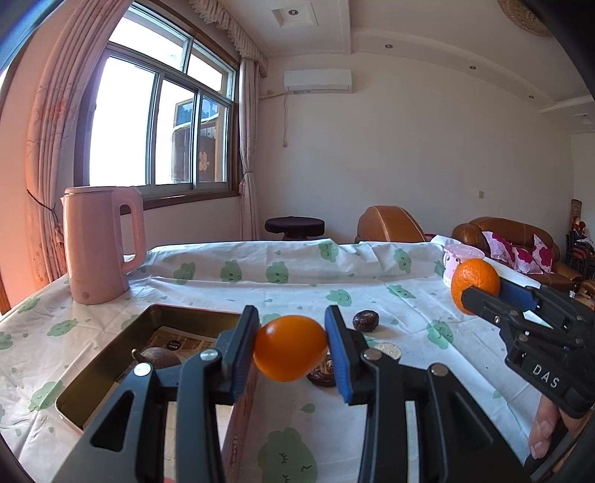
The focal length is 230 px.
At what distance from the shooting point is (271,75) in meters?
2.192

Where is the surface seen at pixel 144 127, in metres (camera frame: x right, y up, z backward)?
(-0.978, 0.846, -1.108)

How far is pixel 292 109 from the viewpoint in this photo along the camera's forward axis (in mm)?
2288

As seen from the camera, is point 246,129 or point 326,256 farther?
point 246,129

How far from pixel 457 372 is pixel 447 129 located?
9.515ft

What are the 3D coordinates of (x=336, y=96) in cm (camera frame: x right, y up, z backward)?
(52.8, 182.6, -213.6)

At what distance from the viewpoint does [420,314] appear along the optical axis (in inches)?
12.29

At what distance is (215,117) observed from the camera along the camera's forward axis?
194.5cm

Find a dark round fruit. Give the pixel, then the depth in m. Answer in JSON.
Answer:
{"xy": [160, 357], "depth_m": 0.167}

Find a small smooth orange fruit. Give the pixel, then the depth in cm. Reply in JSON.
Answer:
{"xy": [290, 347], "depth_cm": 9.8}

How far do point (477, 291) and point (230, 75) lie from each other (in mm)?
2877

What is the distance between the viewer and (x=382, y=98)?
2.015 m

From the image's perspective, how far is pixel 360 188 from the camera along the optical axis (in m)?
2.380

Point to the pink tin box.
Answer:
[93, 375]

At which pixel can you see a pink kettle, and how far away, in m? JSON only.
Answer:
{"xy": [100, 245], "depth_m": 0.304}

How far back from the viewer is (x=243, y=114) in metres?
2.015

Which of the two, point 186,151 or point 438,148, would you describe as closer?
point 186,151

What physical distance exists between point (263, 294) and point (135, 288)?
0.863 ft

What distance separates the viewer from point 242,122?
6.727 feet

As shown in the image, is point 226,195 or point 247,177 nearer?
point 226,195

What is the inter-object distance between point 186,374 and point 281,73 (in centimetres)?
310.8
